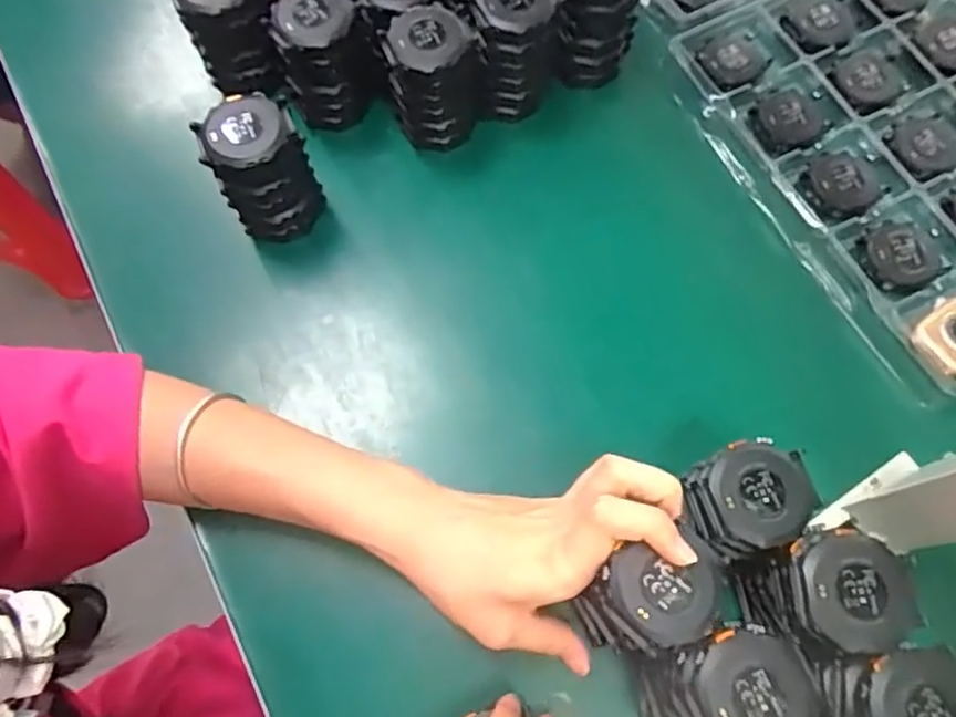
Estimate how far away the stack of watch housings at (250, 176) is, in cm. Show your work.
Endpoints: (221, 101), (306, 233)
Physical span ≈ 9.6 cm
Apparent span = sqrt((306 - 221)^2 + (233 - 101)^2) = 157 px
Focal length ≈ 680 px
Depth = focal length * physical span / apparent span = 680 * 9.6 / 157 = 41.6 cm
